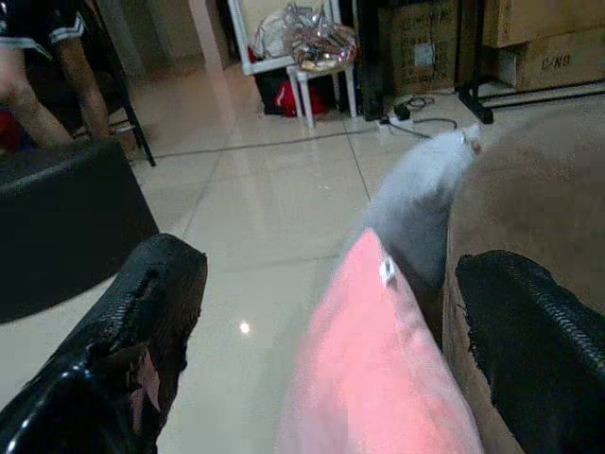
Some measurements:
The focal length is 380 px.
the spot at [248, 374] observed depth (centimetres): 71.2
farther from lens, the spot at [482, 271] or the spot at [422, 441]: spot at [422, 441]
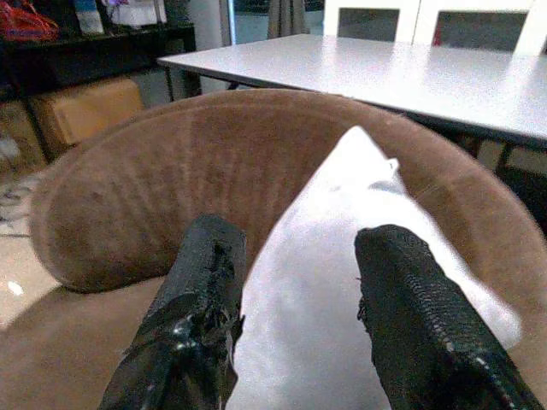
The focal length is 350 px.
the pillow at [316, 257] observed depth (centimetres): 30.1
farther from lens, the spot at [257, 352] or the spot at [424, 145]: spot at [424, 145]
